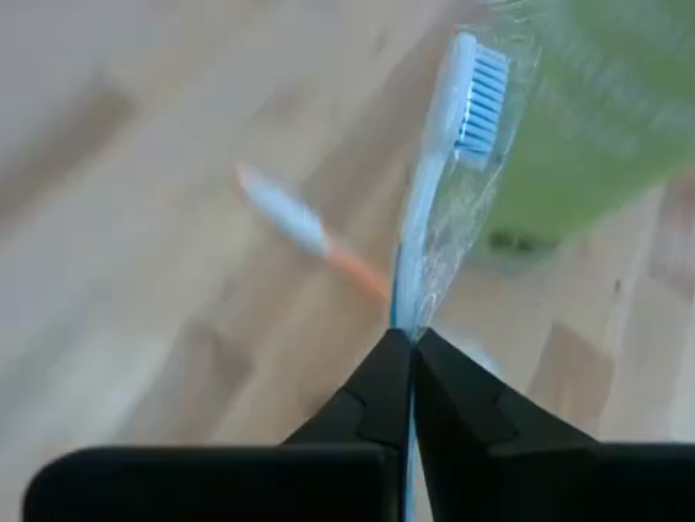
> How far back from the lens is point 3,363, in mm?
204 millimetres
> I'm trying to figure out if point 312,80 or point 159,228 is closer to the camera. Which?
point 159,228
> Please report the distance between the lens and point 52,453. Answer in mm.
195 millimetres
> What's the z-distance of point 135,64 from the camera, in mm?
279 millimetres
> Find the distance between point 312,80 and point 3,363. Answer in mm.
227 millimetres
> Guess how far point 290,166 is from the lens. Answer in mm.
277 millimetres
